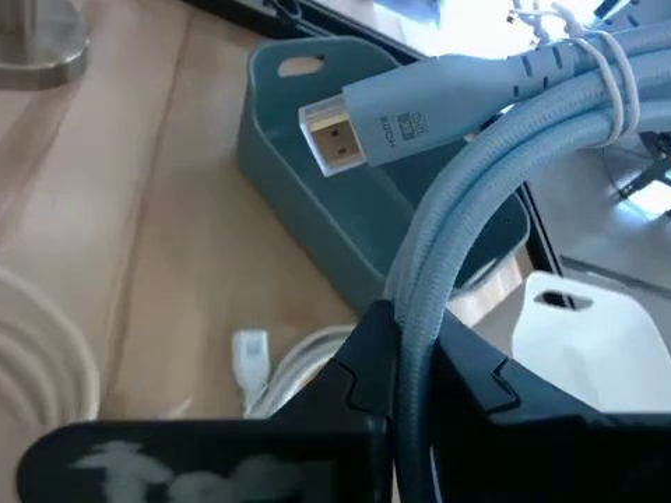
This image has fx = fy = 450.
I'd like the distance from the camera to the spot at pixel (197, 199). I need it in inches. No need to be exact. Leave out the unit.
12

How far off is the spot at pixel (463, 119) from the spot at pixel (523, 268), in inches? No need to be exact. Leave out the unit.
15

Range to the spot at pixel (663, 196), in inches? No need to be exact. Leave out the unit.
114

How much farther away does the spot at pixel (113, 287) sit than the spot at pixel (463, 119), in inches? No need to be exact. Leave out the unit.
6

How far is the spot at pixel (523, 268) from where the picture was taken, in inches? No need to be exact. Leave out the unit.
17

